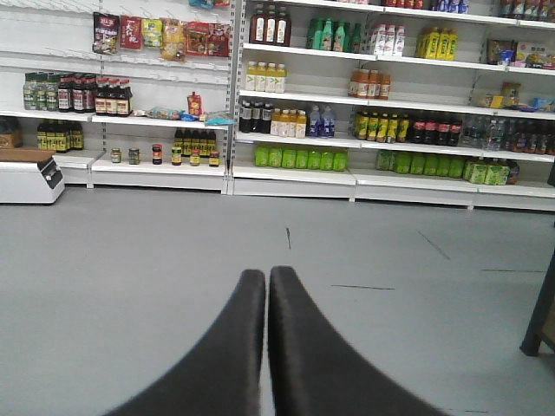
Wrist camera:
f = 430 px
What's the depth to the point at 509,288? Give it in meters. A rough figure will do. 2.10 m
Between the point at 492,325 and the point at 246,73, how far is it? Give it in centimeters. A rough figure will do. 195 cm
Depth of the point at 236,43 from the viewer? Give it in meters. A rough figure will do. 2.93 m
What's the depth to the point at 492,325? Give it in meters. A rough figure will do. 1.77 m
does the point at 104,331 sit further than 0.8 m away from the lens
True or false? true
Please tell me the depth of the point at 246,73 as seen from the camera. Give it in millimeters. 2763 mm
